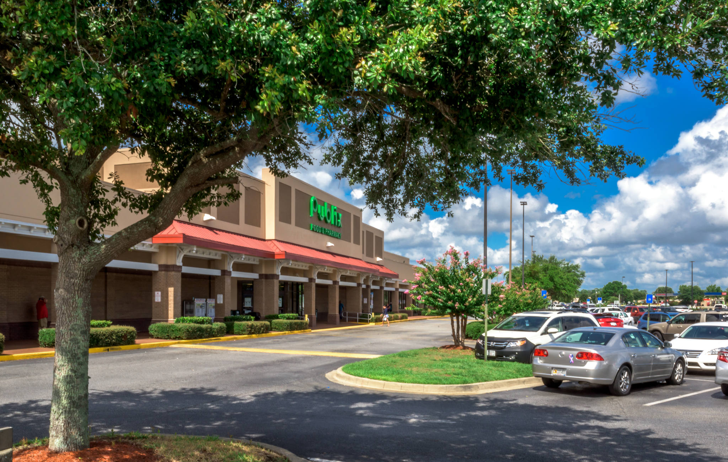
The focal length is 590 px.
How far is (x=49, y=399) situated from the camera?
35.6 feet

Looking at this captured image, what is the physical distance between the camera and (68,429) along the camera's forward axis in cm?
628

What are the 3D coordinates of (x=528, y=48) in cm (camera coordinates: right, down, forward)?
(188, -209, 682)

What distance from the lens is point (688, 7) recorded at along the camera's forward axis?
7.03 meters

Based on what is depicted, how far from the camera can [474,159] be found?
941cm

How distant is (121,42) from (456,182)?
5.55 metres

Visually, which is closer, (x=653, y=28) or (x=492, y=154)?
(x=653, y=28)

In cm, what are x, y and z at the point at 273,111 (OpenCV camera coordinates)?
(-101, -134, 663)

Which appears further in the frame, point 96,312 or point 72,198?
point 96,312

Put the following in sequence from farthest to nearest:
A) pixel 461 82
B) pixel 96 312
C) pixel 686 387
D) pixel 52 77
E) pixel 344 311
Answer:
pixel 344 311 > pixel 96 312 > pixel 686 387 > pixel 461 82 > pixel 52 77

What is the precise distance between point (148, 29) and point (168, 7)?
97cm

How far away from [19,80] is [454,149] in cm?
596

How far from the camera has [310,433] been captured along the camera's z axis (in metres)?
8.55

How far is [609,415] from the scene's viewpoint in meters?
10.1

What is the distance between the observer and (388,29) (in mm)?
8078

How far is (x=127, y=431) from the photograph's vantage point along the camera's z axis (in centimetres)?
836

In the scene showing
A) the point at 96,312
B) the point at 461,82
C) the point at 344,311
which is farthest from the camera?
the point at 344,311

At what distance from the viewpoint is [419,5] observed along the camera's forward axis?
7.23m

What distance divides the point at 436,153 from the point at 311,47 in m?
3.78

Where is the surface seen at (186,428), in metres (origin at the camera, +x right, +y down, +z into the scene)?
(-2.60, 2.90, 8.71)

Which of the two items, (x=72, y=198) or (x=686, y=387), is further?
(x=686, y=387)

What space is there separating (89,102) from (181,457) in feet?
12.8

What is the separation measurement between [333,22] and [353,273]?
4320 cm
